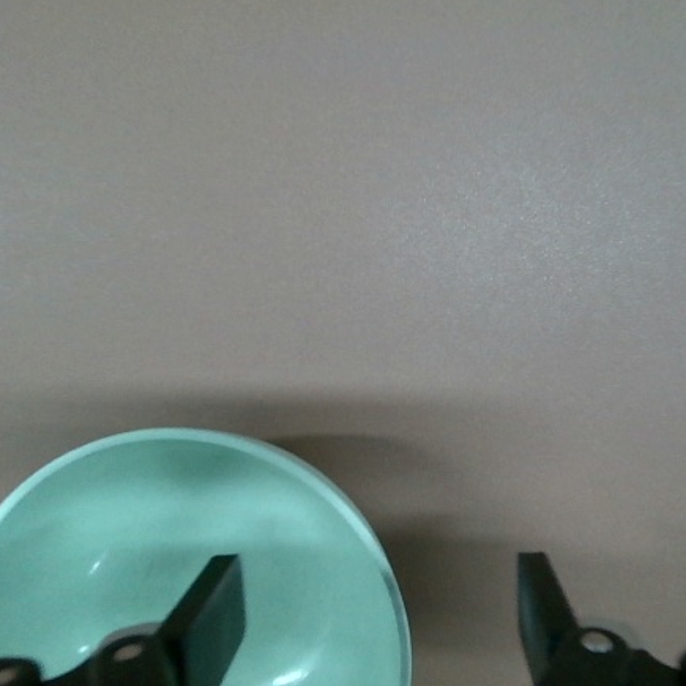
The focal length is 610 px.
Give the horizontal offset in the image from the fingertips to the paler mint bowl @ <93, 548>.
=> left: 4.0 in
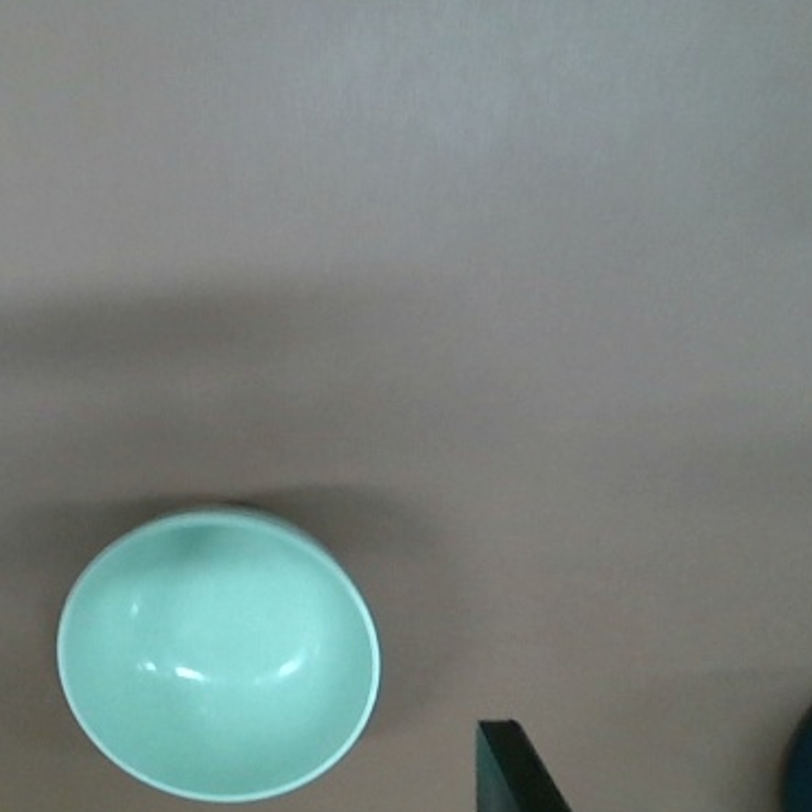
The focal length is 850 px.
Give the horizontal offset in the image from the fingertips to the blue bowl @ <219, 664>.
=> left: 0.7 in
